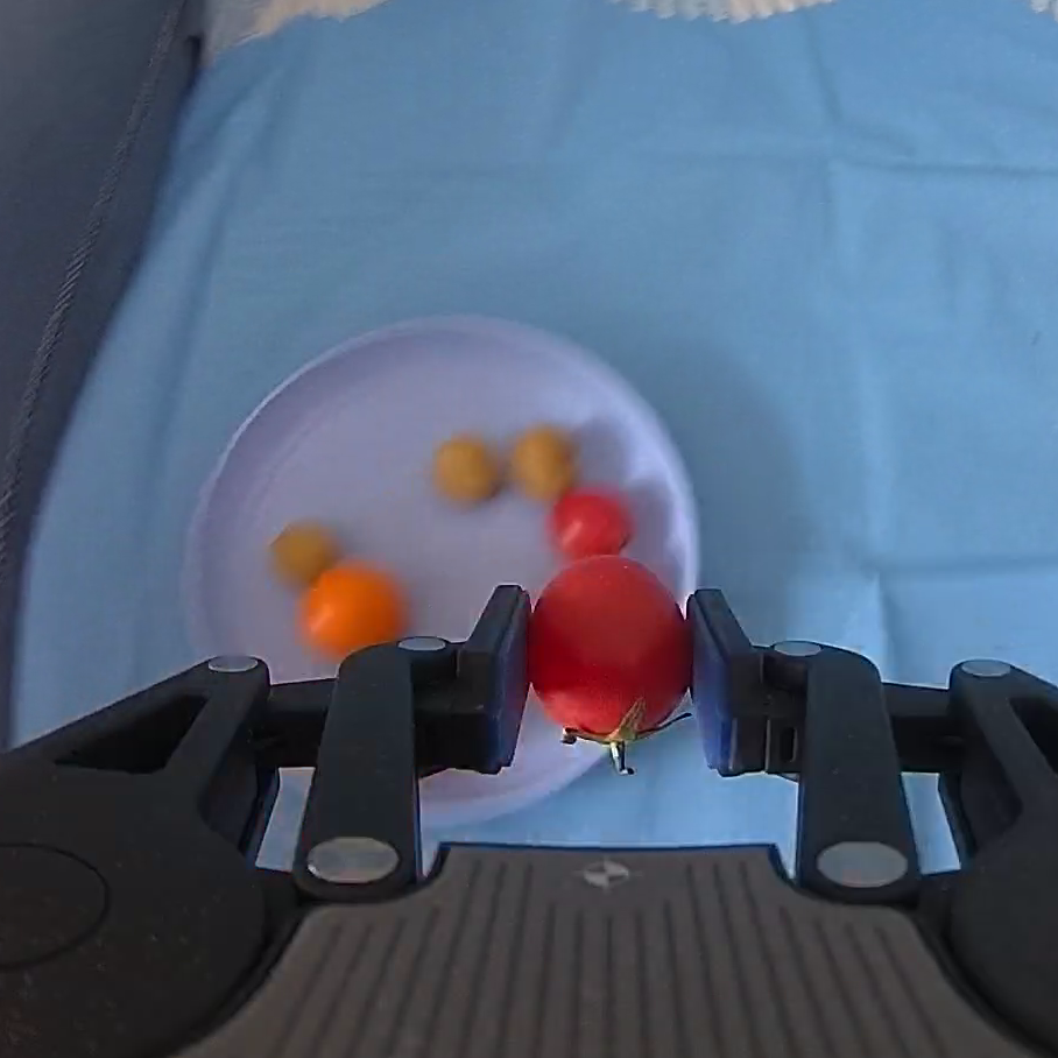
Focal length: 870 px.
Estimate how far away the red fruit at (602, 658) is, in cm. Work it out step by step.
Physical span ≈ 2.8 cm
Endpoints: (553, 719), (663, 585)
Span in the image = √((663 - 553)² + (719 - 585)²) = 173 px
Depth = focal length · physical span / span in the image = 870 · 2.8 / 173 = 14.1 cm
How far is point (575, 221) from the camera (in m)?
0.40
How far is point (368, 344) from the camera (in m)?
0.35
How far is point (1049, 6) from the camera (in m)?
0.46
